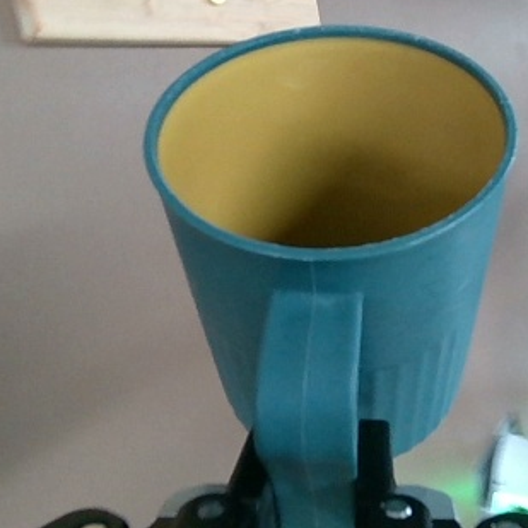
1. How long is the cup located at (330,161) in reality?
roughly 10.4 cm
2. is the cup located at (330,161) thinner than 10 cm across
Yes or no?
yes
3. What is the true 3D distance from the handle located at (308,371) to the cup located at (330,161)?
roughly 8.4 cm
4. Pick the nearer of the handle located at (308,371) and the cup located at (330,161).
the handle
